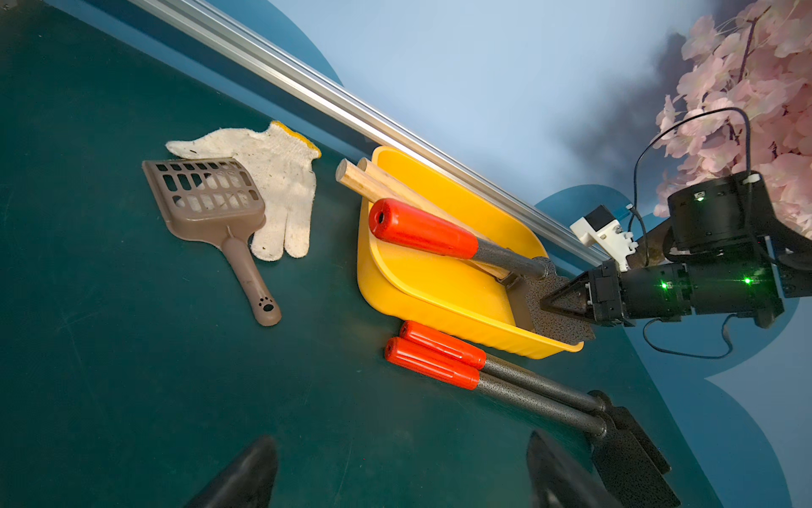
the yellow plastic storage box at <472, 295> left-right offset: Right 109 millimetres
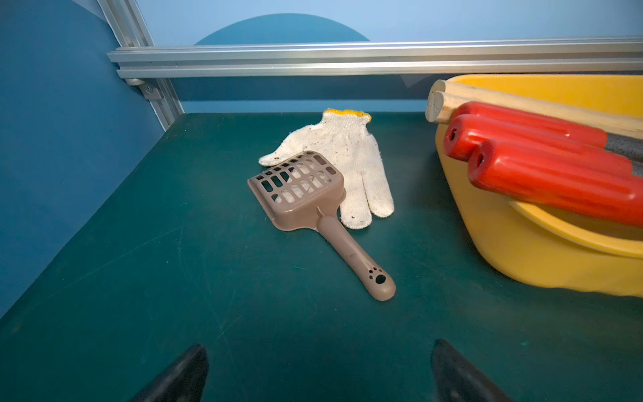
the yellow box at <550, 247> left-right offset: Right 138 millimetres
